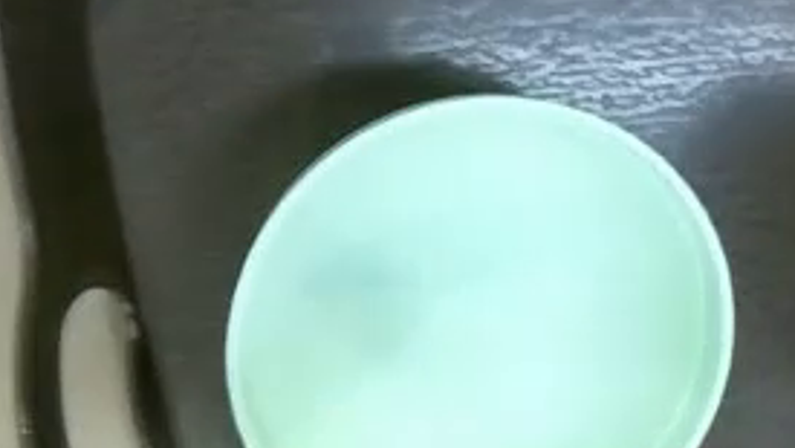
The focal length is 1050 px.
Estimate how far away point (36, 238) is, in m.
0.226
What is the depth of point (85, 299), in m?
0.249
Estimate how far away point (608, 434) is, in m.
0.265
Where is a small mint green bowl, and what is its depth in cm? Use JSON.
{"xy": [478, 336], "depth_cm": 27.8}
